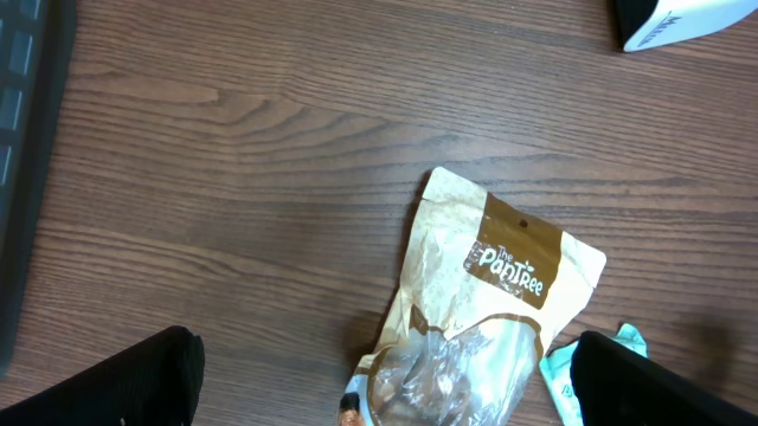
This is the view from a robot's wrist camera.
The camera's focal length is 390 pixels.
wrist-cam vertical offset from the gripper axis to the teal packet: 16.0 centimeters down
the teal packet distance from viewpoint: 29.4 centimeters
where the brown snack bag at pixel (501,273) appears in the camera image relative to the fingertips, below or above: above
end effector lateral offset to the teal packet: 13.7 centimeters to the right
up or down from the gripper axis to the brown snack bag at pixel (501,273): down
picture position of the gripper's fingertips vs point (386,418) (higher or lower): higher
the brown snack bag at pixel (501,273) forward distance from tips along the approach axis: 14.4 centimeters
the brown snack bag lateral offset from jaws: 8.2 centimeters to the right
